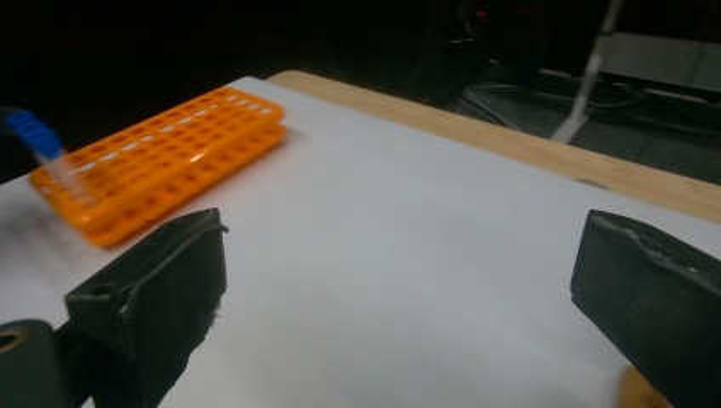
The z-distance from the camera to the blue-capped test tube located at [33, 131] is 279 millimetres.
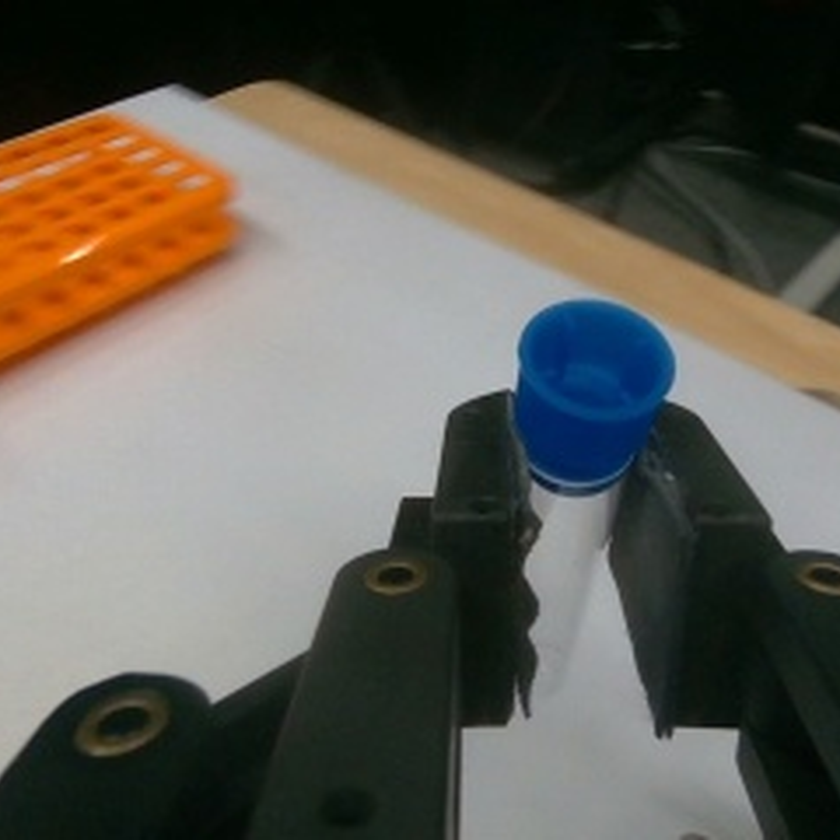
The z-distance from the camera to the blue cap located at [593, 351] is 85 millimetres.
